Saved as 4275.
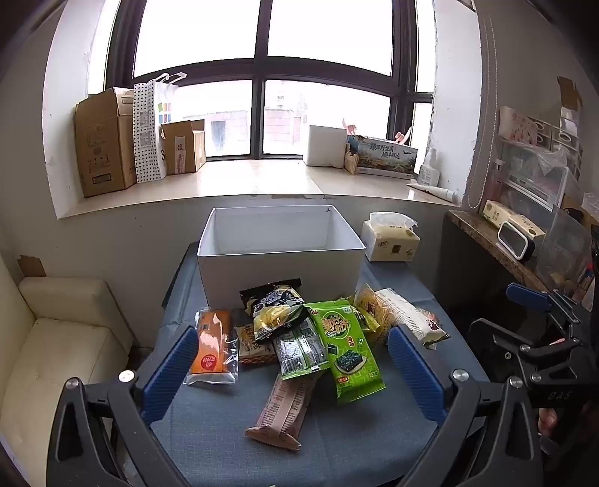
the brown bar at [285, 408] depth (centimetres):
24
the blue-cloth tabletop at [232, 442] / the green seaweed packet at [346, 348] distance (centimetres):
20
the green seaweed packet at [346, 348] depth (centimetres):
28
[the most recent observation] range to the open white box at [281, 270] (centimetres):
38
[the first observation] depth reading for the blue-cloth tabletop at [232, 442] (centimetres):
21
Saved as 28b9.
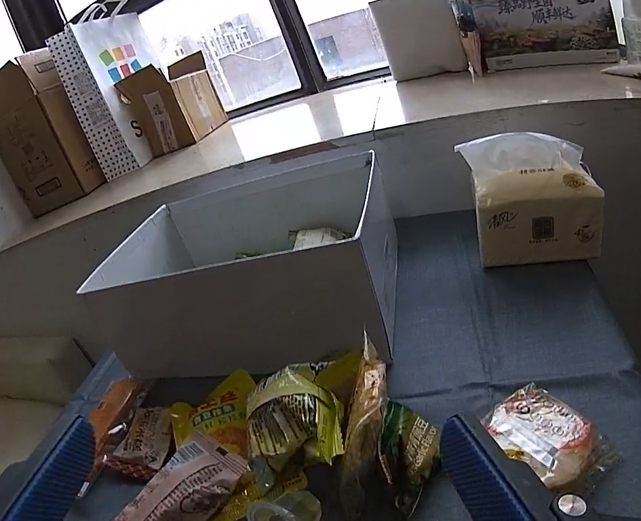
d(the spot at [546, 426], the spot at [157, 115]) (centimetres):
93
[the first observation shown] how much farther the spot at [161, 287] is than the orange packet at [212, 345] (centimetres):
35
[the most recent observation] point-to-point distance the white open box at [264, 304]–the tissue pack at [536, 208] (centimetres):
27
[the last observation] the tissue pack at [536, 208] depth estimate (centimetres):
36
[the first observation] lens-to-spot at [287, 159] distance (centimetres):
104
